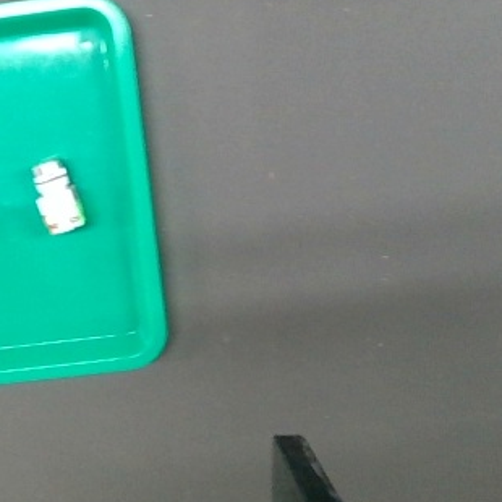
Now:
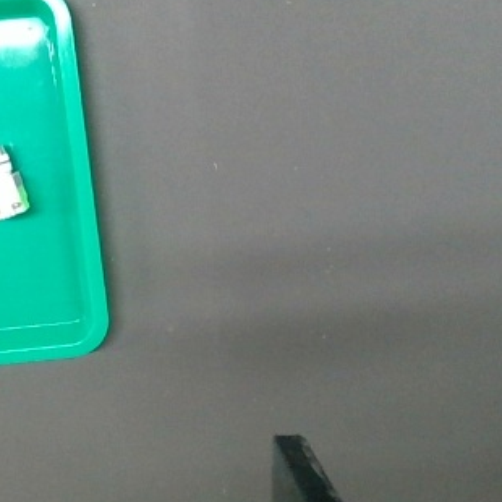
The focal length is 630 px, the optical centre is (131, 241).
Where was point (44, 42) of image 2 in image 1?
[100, 54]
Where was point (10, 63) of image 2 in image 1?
[65, 76]
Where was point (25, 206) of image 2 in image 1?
[82, 220]
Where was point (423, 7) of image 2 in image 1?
[483, 12]
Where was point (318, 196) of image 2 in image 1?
[375, 204]
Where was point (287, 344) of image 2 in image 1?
[343, 352]
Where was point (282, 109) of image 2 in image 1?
[339, 117]
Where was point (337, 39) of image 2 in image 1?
[395, 46]
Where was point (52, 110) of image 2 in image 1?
[108, 123]
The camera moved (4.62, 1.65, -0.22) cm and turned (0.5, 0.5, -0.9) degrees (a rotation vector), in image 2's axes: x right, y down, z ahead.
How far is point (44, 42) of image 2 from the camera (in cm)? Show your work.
In image 1: (100, 54)
Lens distortion: small
Corrected for the turn = (100, 54) rotated by (-0.5, -0.5, 0.9) degrees = (97, 59)
Shift in x = 97 - 44 = 53 px
Pixels from centre = 97 - 131 = -34 px
Depth = (focal length * move right - pixels from centre * move ahead) / shift = (630 * 4.62 - (-34) * (-0.22)) / 53 = (2910.6 - 7.48) / 53 = 2903.12 / 53 = 54.8 cm
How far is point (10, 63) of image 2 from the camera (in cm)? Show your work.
In image 1: (65, 76)
Lens distortion: small
Corrected for the turn = (65, 76) rotated by (-0.5, -0.5, 0.9) degrees = (62, 81)
Shift in x = 62 - 10 = 52 px
Pixels from centre = 62 - 131 = -69 px
Depth = (focal length * move right - pixels from centre * move ahead) / shift = (630 * 4.62 - (-69) * (-0.22)) / 52 = (2910.6 - 15.18) / 52 = 2895.42 / 52 = 55.7 cm
